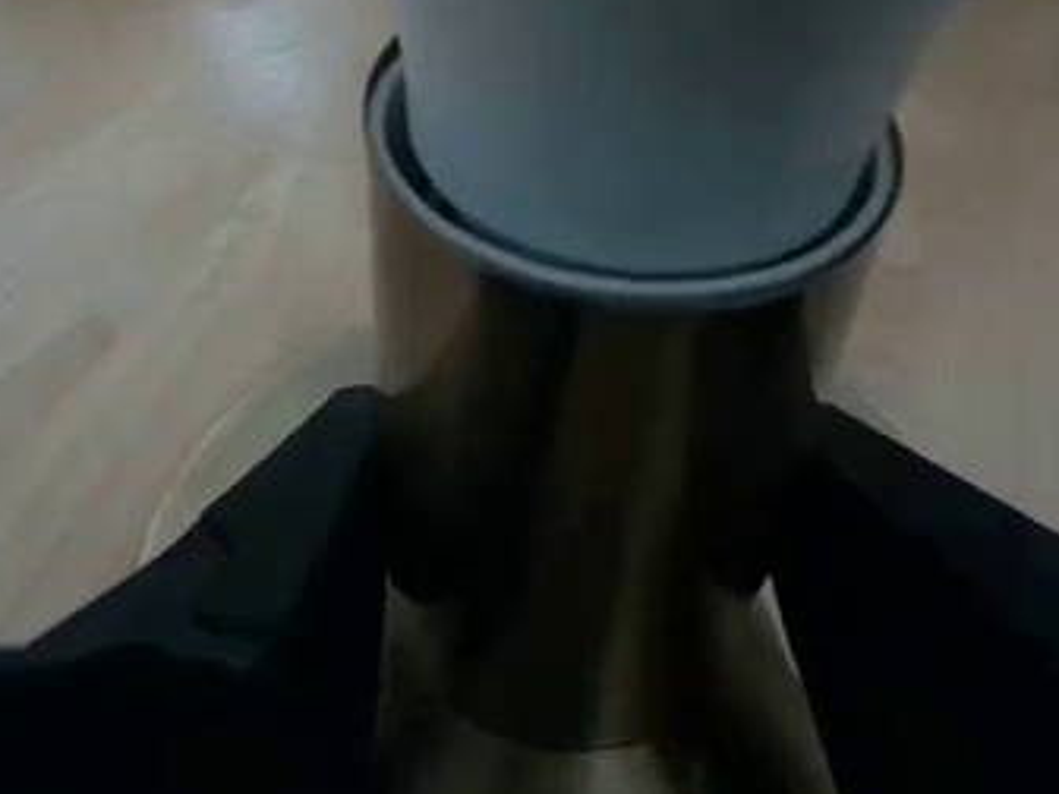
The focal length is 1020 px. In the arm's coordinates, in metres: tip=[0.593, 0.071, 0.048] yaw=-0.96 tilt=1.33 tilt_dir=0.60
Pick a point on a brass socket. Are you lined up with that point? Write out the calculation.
Brass socket: at (594, 502)
Going straight down, the gripper lands at: (566, 560)
Offset right in the picture ≈ -0.003 m
Offset up in the picture ≈ -0.029 m, ignoring height (the point only appears above the landing spot because of the viewpoint)
Picture right, in the arm's axes = (cos(yaw), sin(yaw)) = (cos(-0.96), sin(-0.96)) = (0.574, -0.819)
Picture up, in the arm's axes = (-sin(yaw), cos(yaw)) = (0.819, 0.574)
Move = offset right × picture right + offset up × picture up = -0.003 × (0.574, -0.819) + (-0.029) × (0.819, 0.574) = (-0.025, -0.014) m
New position = tip + move = (0.593, 0.071) + (-0.025, -0.014) = (0.568, 0.057) m
Length of the move = √((-0.025)² + (-0.014)²) = 0.029 m
Lined up (within 0.02 m)? 0.029 ≥ 0.02, so no
